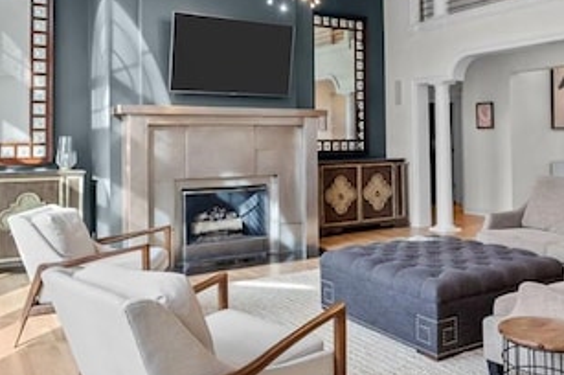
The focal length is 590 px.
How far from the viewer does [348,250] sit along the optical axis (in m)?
4.34

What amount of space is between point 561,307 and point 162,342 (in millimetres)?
1841

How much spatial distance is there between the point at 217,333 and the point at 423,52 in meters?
6.07

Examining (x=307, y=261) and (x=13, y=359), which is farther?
(x=307, y=261)

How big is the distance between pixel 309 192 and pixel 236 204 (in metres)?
0.82

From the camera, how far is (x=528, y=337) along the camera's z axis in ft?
8.11

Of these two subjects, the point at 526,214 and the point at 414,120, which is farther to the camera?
the point at 414,120

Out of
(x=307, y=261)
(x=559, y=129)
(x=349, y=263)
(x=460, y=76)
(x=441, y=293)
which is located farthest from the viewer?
(x=559, y=129)

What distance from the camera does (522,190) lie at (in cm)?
875

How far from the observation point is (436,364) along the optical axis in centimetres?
339

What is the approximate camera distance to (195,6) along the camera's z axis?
6.05m

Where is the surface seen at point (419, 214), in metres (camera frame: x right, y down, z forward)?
(1.93, 0.36, 8.26)

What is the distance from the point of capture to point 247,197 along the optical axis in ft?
21.6

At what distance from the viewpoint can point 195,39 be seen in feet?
19.6

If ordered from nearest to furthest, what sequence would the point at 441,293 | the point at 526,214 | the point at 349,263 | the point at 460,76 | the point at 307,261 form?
the point at 441,293, the point at 349,263, the point at 526,214, the point at 307,261, the point at 460,76

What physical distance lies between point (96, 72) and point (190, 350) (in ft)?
16.0

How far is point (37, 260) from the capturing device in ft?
13.4

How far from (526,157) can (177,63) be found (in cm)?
561

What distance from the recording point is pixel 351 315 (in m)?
4.09

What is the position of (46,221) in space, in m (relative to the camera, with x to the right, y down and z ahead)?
(-1.59, 0.22, 4.14)

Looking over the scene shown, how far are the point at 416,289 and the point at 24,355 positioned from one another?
2.36 meters

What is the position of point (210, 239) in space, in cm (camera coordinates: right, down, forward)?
(-75, 53, 639)

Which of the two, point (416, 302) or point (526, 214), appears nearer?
point (416, 302)
